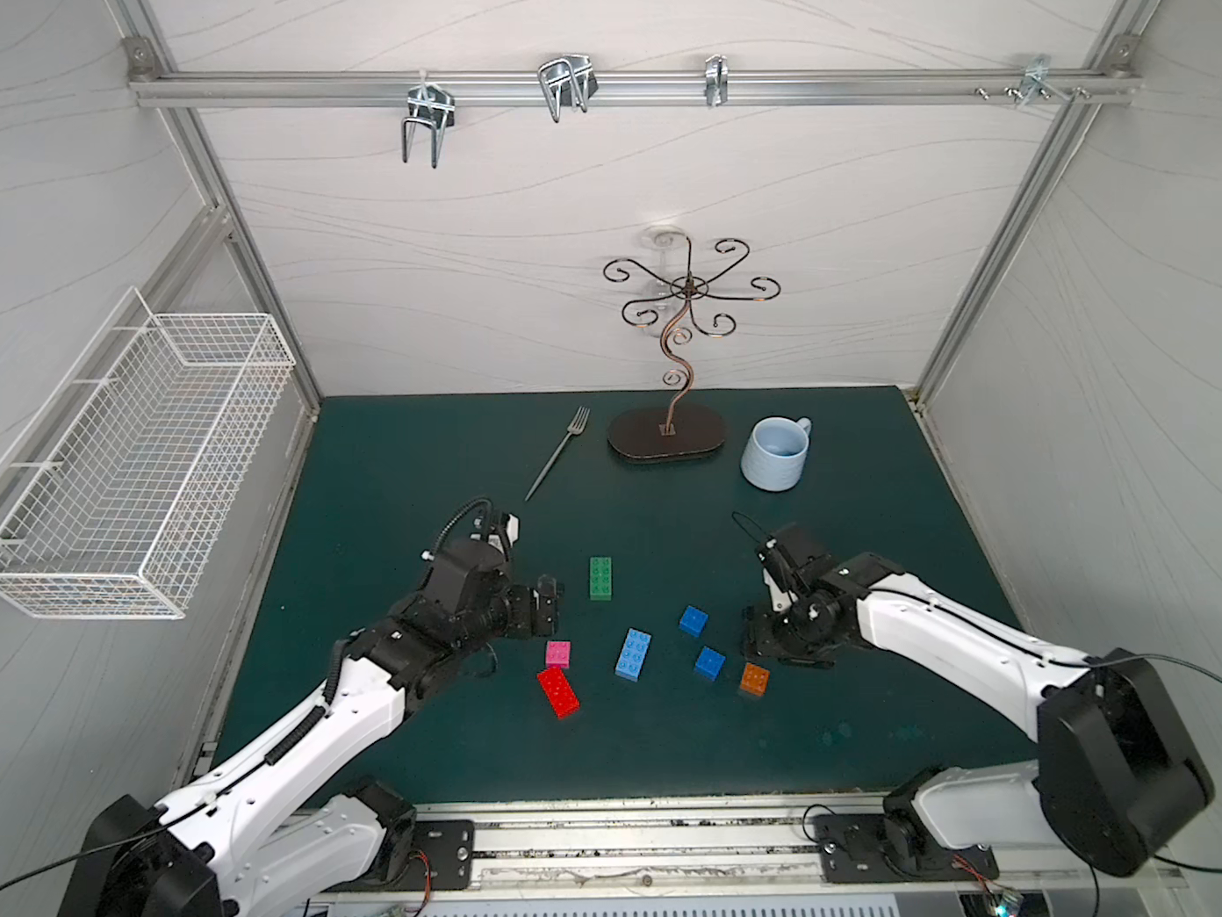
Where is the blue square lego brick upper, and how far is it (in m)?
(693, 620), 0.926 m
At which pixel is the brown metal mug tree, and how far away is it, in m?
(653, 433), 1.168 m
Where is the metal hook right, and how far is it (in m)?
(1037, 78), 0.786 m
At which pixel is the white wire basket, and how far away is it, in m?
(111, 503), 0.688 m
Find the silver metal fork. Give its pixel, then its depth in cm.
(579, 421), 119.3 cm
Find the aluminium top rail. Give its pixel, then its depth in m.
(145, 87), 0.780 m
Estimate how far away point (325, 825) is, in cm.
58.9
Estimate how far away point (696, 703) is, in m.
0.871
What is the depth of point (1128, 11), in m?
0.770
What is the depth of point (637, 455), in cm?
113.5
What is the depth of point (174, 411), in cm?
76.9
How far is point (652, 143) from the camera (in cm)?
89.5
